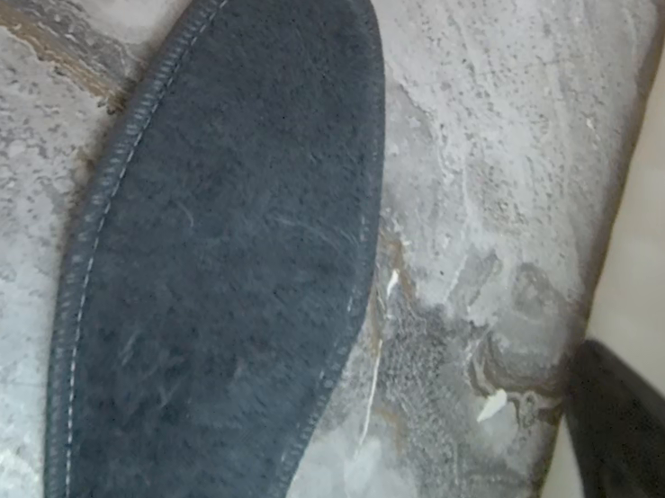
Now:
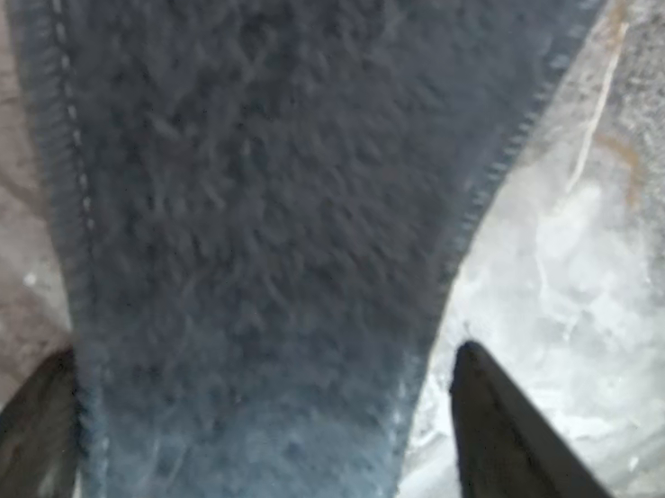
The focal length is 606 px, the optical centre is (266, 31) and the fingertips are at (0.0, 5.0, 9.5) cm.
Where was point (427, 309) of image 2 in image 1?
out of view
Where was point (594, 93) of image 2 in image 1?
[368, 381]
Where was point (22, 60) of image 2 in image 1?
[51, 396]
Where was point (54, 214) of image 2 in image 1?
[51, 485]
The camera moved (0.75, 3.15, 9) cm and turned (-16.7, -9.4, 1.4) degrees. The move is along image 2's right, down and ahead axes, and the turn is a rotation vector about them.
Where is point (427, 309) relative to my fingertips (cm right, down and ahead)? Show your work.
Match in image 1: out of view, so can't triangulate
Depth ≈ 9.9 cm
Right of the camera ≈ 2.6 cm
Down from the camera ≈ 4.3 cm
From the fingertips = (right, down, depth) - fingertips = (2.6, 4.3, 9.9) - (0.0, 5.0, 9.5) = (2.6, -0.7, 0.4) cm
If I closed now, would that point be between the fingertips? maybe
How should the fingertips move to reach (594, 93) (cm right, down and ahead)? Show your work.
Match in image 1: (368, 381)
Lens distortion: small
With the camera's turn undone = (368, 381) rotated by (16.7, 9.4, -1.4) degrees = (463, 180)
Shift in x = 463 - 594 = -131 px
Pixels from centre = 463 - 266 = 197 px
Depth = (focal length * move right - pixels from centre * move ahead) / shift = (606 * 0.75 - 197 * 9) / (-131) = (454.5 - 1773) / (-131) = -1318.5 / (-131) = 10.1 cm
Right of the camera = (x - centre x) * depth / focal length = (594 - 266) * 10.1 / 606 = 5.5 cm
Down from the camera = (y - centre y) * depth / focal length = (93 - 31) * 10.1 / 606 = 1.0 cm
From the fingertips = (right, down, depth) - fingertips = (5.5, 1.0, 10.1) - (0.0, 5.0, 9.5) = (5.5, -4.0, 0.6) cm
If I closed now, would that point be between the fingertips? no
